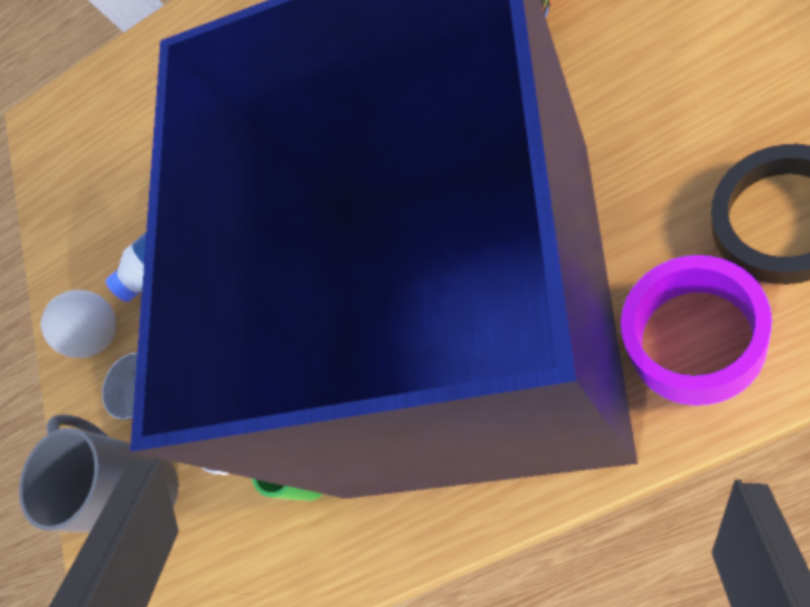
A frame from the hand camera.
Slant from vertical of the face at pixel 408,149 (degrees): 0 degrees
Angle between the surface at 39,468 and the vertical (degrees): 0 degrees
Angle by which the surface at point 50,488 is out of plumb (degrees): 1 degree
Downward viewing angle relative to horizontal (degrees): 59 degrees
